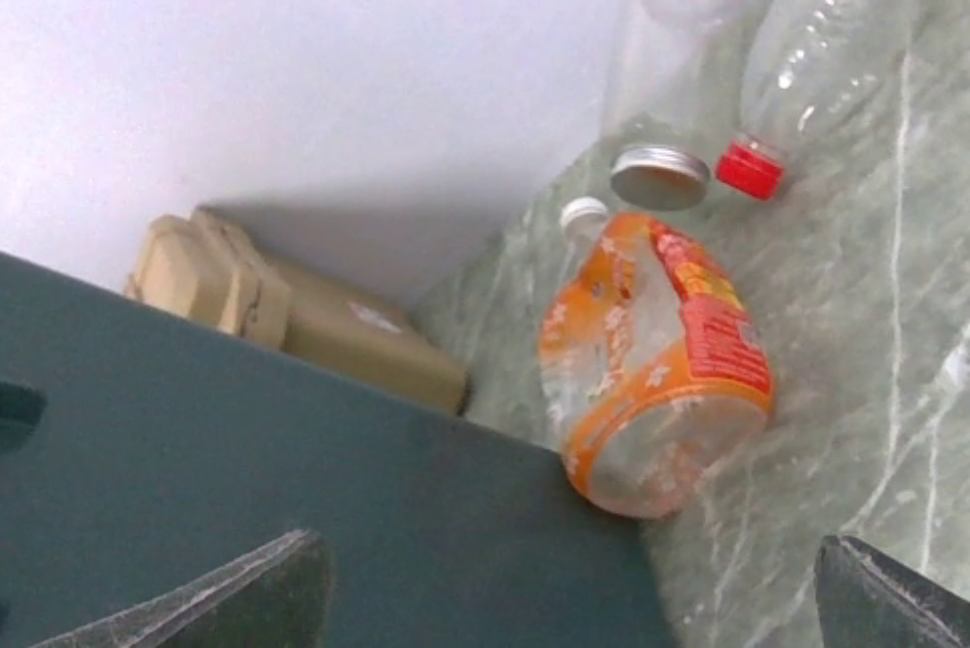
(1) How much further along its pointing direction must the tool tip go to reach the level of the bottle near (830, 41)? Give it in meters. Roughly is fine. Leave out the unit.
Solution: 0.32
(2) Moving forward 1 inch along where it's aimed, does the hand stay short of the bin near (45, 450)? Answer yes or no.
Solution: Yes.
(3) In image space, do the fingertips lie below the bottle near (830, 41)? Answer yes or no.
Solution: Yes.
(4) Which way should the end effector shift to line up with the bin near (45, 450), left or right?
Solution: left
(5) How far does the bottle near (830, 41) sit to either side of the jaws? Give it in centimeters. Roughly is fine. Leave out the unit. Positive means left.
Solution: -11
